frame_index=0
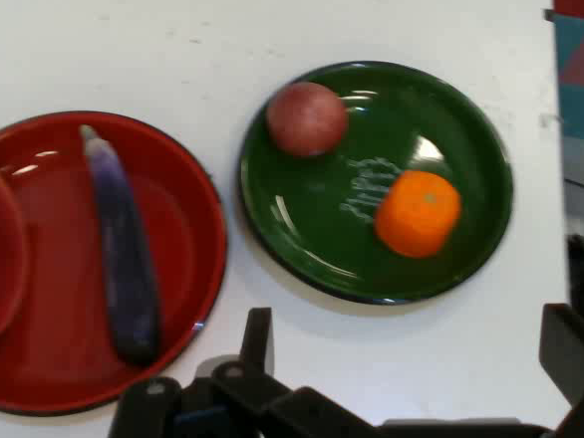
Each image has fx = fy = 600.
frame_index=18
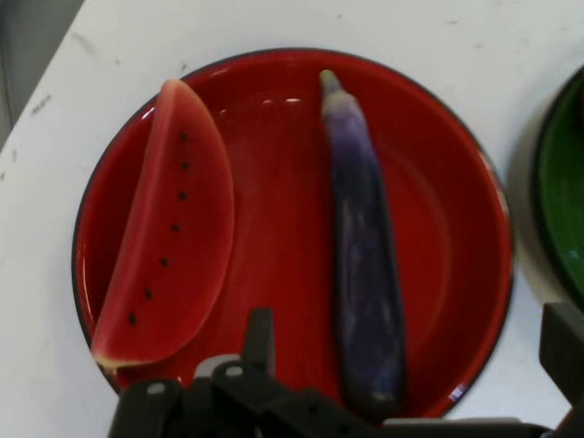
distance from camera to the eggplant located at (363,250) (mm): 326
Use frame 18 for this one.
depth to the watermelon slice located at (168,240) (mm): 308
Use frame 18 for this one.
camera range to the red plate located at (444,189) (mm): 359
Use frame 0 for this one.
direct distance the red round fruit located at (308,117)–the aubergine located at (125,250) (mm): 174
